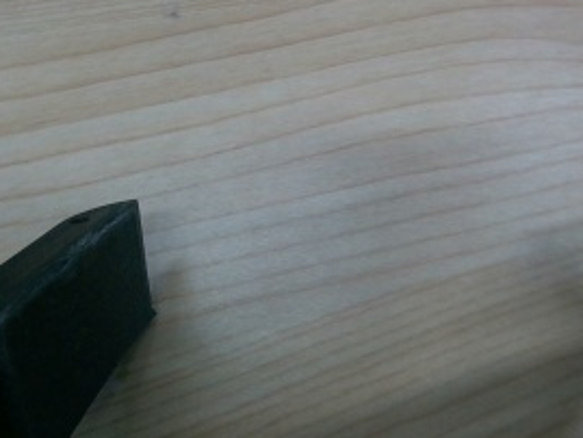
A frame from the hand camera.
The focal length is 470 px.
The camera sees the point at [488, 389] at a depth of 3.6 in.
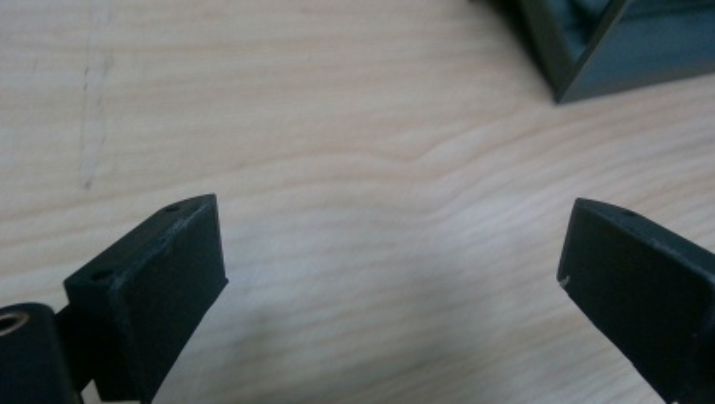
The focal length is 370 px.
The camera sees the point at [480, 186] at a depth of 5.9 in.
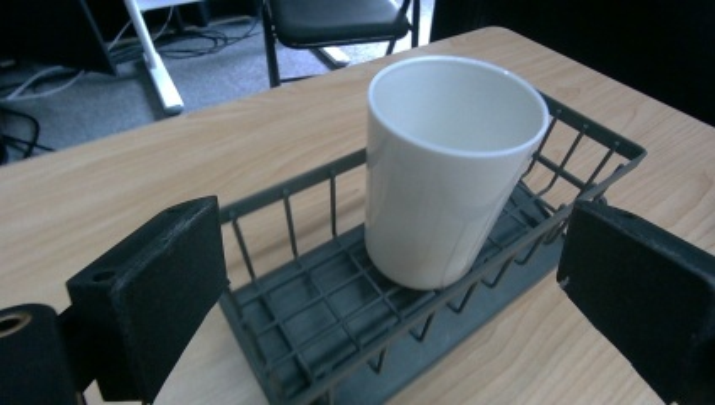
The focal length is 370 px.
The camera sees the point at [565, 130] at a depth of 15.1 in.
